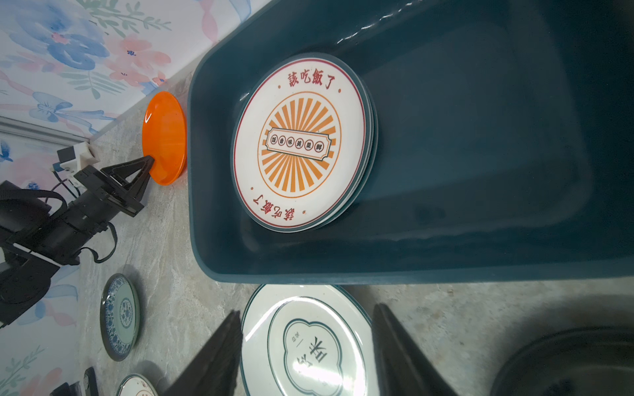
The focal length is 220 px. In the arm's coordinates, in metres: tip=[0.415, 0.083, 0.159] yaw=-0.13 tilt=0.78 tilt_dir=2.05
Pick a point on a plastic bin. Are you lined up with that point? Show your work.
Plastic bin: at (496, 195)
Where the gripper would land if it went straight down: (354, 289)
Gap right in the picture ≈ 0.096 m
Gap up in the picture ≈ 0.065 m
Picture right, in the arm's axes = (cos(yaw), sin(yaw)) = (cos(-0.13), sin(-0.13)) = (0.992, -0.130)
Picture up, in the arm's axes = (-sin(yaw), cos(yaw)) = (0.130, 0.992)
Move = gap right * picture right + gap up * picture up = 0.096 * (0.992, -0.130) + 0.065 * (0.130, 0.992) = (0.104, 0.052) m
Goal = tip + move = (0.415, 0.083) + (0.104, 0.052) = (0.519, 0.135) m
Length of the move = sqrt(0.104^2 + 0.052^2) = 0.116 m
Lined up (within 0.02 m)? 0.116 >= 0.02, so no
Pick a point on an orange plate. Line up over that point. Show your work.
Orange plate: at (166, 122)
Where the gripper would land if it went straight down: (354, 289)
Gap right in the picture ≈ -0.368 m
Gap up in the picture ≈ 0.224 m
Picture right, in the arm's axes = (cos(yaw), sin(yaw)) = (cos(-0.13), sin(-0.13)) = (0.992, -0.130)
Picture up, in the arm's axes = (-sin(yaw), cos(yaw)) = (0.130, 0.992)
Move = gap right * picture right + gap up * picture up = -0.368 * (0.992, -0.130) + 0.224 * (0.130, 0.992) = (-0.336, 0.270) m
Goal = tip + move = (0.415, 0.083) + (-0.336, 0.270) = (0.079, 0.353) m
Length of the move = sqrt((-0.336)^2 + 0.270^2) = 0.431 m
Lined up already (within 0.02 m)? 0.431 >= 0.02, so no
